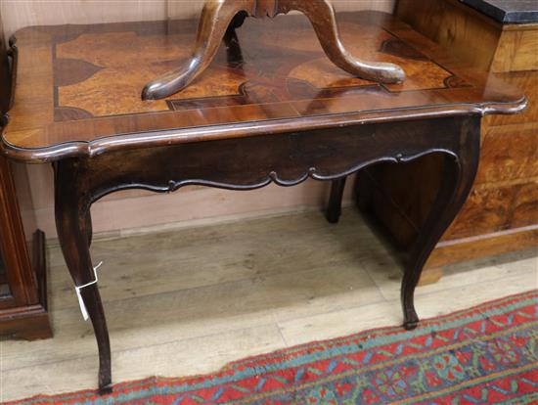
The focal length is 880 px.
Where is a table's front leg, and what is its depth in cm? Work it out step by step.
Location: (80, 254)
Opposite edges: (63, 162), (108, 391)
Size in the image = sqrt((108 - 63)^2 + (391 - 162)^2) = 233 px
Real size: about 65.9 cm
Depth = focal length * real size / size in the image = 880 * 65.9 / 233 = 248.9 cm
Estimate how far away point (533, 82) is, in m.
2.997
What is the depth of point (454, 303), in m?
3.368
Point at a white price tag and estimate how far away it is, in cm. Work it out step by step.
Location: (80, 295)
Opposite edges: (82, 317), (99, 263)
Size in the image = sqrt((99 - 82)^2 + (317 - 263)^2) = 57 px
Real size: about 17.0 cm
Depth = focal length * real size / size in the image = 880 * 17.0 / 57 = 262.5 cm
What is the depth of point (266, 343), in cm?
311.7
